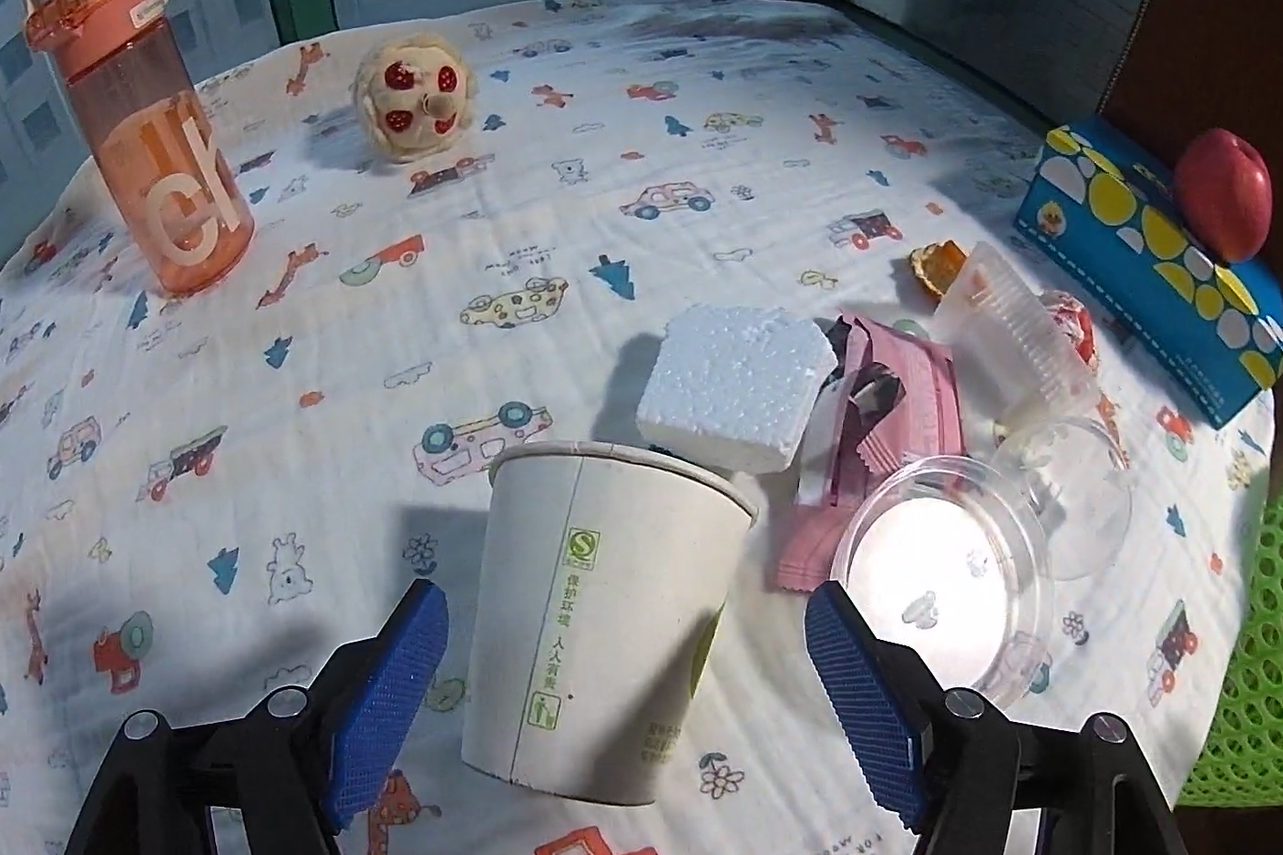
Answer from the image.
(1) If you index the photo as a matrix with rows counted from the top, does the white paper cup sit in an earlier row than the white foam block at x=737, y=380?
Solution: no
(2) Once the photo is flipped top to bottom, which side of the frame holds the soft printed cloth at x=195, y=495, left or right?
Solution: left
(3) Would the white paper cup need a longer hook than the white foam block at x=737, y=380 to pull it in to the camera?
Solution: no
